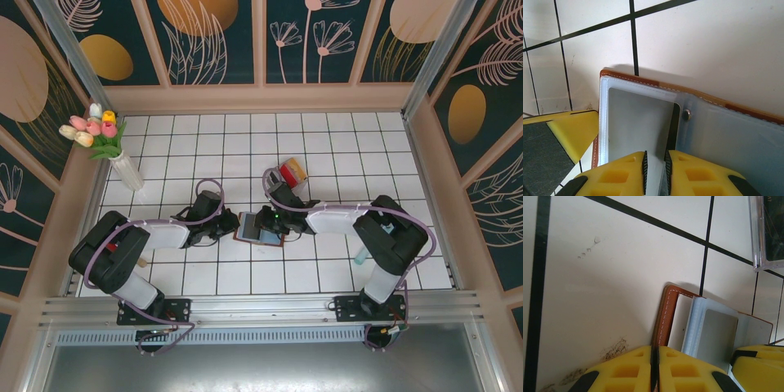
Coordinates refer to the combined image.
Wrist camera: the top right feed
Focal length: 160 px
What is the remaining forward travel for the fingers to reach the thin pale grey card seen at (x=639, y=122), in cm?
2.2 cm more.
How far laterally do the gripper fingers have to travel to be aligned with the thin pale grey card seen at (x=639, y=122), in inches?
0.5 in to the left to line up with the thin pale grey card seen at (x=639, y=122).
